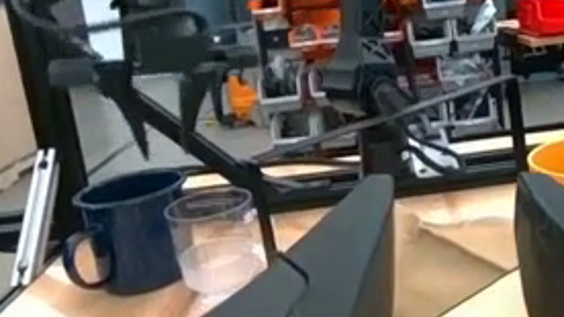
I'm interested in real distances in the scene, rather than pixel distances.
As the crow flies, the spot at x=446, y=289 to the spot at x=90, y=54 is 36 centimetres.
As the crow flies, the spot at x=536, y=99 to the spot at x=409, y=37 is 179 centimetres.
As the crow flies, the spot at x=219, y=119 to the spot at x=364, y=127 is 383 centimetres.
The camera is separated from the spot at x=364, y=127 by 73 centimetres.
Seen from the camera, the spot at x=219, y=119 lies at a depth of 452 centimetres.
Relative to the camera, the spot at x=536, y=99 sits at a depth of 361 centimetres.
From the viewpoint of this photo, the spot at x=90, y=54 is 60 centimetres away.
Measured from the camera, the spot at x=409, y=37 is 215 centimetres away.
